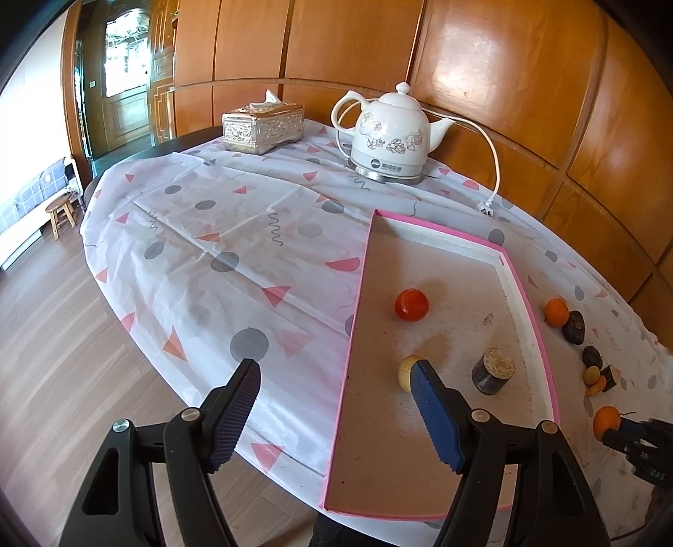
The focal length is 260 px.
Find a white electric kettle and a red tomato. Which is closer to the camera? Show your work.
White electric kettle: at (393, 135), depth ≈ 37.7 cm
Red tomato: at (412, 306), depth ≈ 21.0 cm
Compare the depths: 21.0 < 37.7
Closer to the camera: red tomato
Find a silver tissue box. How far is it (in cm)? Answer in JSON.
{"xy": [255, 128], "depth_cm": 43.0}
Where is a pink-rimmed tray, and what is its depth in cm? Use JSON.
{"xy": [386, 470], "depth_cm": 13.8}
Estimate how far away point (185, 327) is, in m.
0.20
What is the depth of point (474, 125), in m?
0.38
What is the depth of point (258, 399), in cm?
17.0
